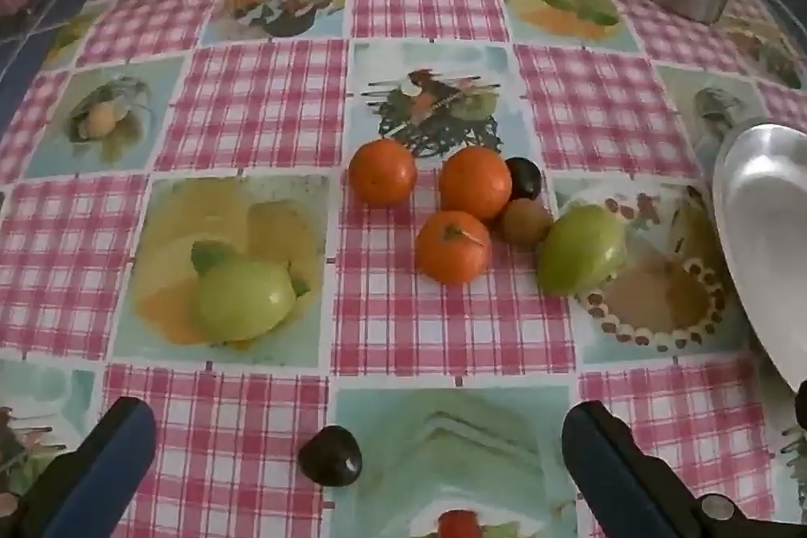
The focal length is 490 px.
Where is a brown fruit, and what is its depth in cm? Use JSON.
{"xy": [526, 222], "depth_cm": 24.2}
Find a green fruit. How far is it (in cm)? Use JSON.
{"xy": [583, 247], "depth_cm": 22.2}
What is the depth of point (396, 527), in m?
0.193
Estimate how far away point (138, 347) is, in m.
0.242
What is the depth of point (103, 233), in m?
0.277
